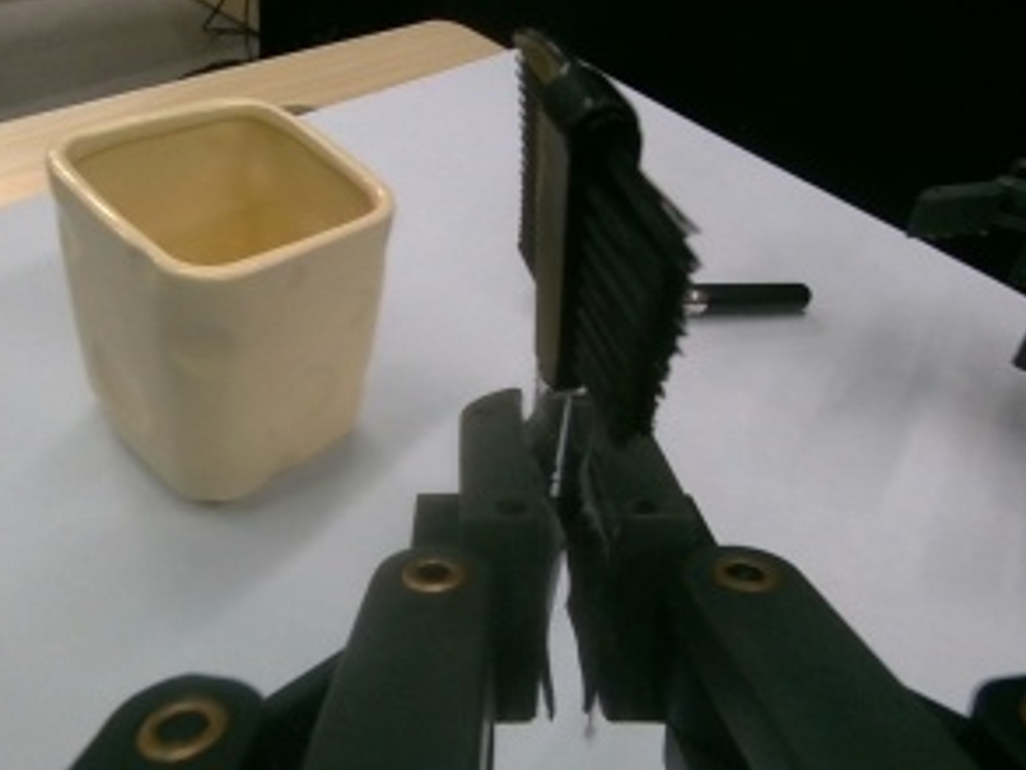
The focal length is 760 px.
### Which side of the small black brush near 604,232 would I tap, left or right as seen in the image, to move it farther from the cup near 222,215?
Left.

### If the aim is to nudge the cup near 222,215 so it ends up nearer the small black brush near 604,232, should the gripper contact the cup near 222,215 on its left or right side from the camera's perspective?
Left.

### Advising a photographer using on-camera flash on two matching objects: which risks being underexposed, the small black brush near 604,232 or the cup near 222,215?
The cup.

